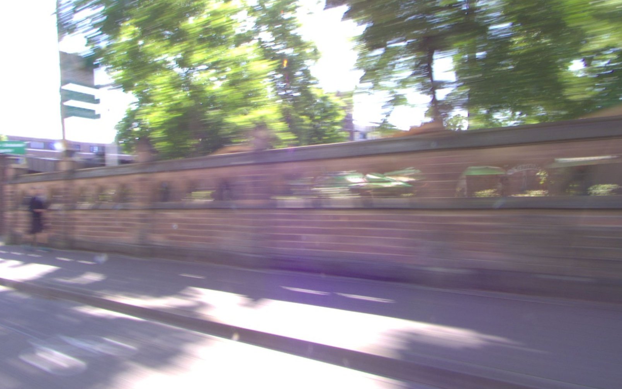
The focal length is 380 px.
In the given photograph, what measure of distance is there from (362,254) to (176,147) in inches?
329

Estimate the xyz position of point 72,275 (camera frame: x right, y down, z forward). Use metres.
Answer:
(-4.89, 1.60, 7.49)

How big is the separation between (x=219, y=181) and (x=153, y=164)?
2306mm

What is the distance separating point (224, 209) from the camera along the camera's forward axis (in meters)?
7.92

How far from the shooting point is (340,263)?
653 centimetres

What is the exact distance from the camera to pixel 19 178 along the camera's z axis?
12.6 metres

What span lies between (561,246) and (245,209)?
5166 millimetres

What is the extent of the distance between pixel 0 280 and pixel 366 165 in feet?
25.2

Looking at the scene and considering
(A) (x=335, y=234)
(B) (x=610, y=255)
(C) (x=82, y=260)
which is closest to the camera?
(B) (x=610, y=255)

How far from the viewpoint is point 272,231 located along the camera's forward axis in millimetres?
7282

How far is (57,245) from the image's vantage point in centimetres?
1082

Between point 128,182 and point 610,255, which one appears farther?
point 128,182

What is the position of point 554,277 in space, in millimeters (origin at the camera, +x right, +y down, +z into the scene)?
(3180, 1046, 5109)

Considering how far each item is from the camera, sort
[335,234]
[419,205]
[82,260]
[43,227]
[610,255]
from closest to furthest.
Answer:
1. [610,255]
2. [419,205]
3. [335,234]
4. [82,260]
5. [43,227]

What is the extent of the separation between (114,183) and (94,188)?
99 cm

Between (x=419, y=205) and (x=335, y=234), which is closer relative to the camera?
(x=419, y=205)

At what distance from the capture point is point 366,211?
6390mm

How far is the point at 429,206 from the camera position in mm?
5798

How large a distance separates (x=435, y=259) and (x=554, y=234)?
1535 millimetres

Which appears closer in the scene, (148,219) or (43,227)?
(148,219)

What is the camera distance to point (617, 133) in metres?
4.85

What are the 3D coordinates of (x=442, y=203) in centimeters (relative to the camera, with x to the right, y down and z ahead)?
(196, 14, 576)

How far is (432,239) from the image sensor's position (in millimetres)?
5753
